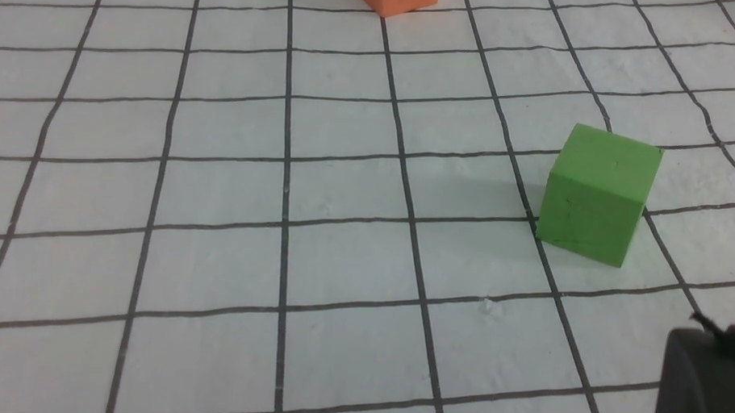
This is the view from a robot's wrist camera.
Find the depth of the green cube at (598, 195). Roughly 0.253 m from the viewpoint.
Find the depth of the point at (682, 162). Roughly 0.315 m from the viewpoint.
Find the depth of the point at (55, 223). Roughly 0.286 m from the viewpoint.
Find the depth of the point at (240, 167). Roughly 0.310 m from the viewpoint.
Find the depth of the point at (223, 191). Roughly 0.299 m from the viewpoint.
